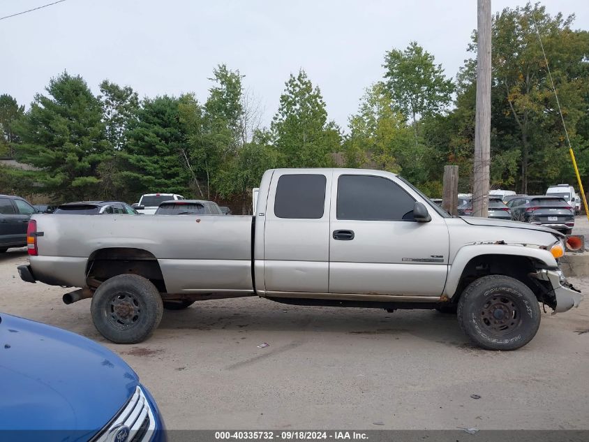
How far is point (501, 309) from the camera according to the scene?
520 centimetres

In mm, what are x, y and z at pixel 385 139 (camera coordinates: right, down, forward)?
(6183, -5545, 31870)

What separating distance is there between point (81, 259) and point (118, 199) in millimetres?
36743

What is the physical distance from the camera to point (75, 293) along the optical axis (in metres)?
5.78

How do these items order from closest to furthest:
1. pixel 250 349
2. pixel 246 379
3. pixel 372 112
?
pixel 246 379, pixel 250 349, pixel 372 112

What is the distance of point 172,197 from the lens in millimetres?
21160

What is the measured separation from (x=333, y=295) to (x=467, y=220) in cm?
180

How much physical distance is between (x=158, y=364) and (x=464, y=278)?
3605 millimetres

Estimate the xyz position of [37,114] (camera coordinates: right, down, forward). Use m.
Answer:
(-20.57, -8.54, 37.58)

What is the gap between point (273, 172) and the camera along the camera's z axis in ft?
19.1

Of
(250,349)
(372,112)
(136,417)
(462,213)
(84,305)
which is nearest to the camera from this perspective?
(136,417)

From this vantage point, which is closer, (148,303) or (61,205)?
(148,303)

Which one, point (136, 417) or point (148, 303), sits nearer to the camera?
point (136, 417)

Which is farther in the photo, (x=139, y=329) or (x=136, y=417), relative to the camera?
(x=139, y=329)

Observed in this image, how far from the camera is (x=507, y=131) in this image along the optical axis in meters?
39.2

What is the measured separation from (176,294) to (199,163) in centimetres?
3061

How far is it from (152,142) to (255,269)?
33.8 metres

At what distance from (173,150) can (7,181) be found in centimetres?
1552

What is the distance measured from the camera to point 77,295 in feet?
18.9

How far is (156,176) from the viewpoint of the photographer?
37.0 m

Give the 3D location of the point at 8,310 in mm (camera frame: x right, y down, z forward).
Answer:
(-4493, 1400, 7367)

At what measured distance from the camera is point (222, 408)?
3879mm

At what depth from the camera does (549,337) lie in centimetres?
575
